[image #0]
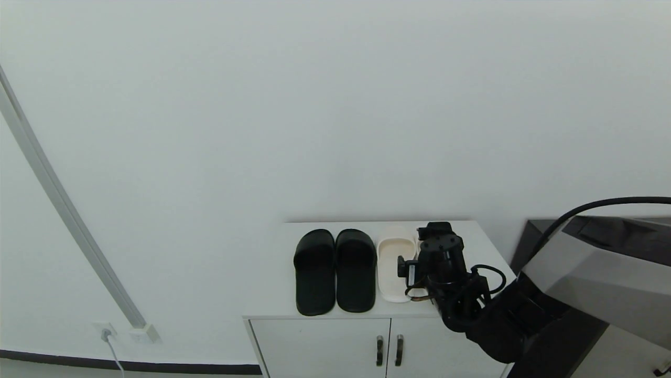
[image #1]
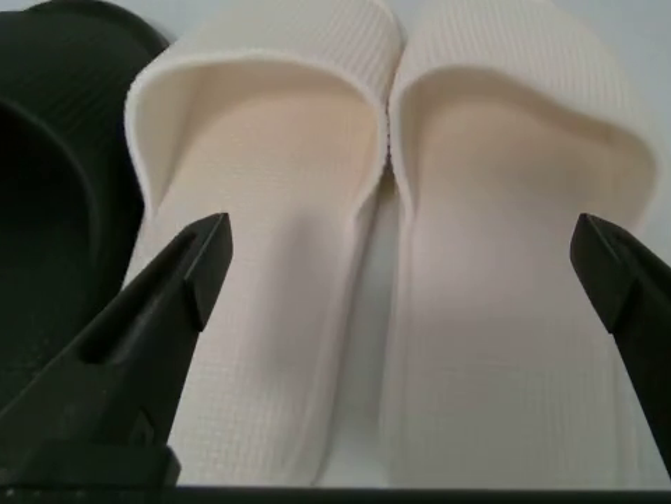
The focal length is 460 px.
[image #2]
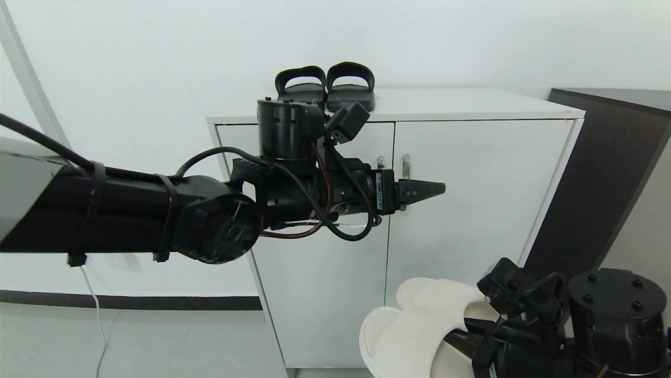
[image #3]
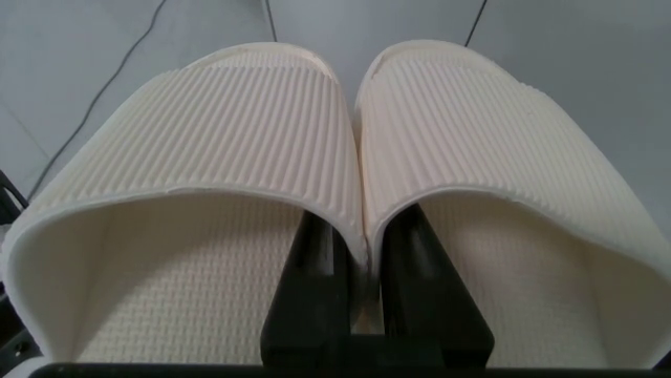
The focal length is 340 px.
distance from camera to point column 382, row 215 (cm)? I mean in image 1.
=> ~19.1 cm
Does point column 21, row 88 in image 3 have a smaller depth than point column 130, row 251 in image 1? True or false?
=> false
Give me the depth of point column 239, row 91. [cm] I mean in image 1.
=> ~20.4 cm
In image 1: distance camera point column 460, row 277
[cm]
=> ~17.1 cm
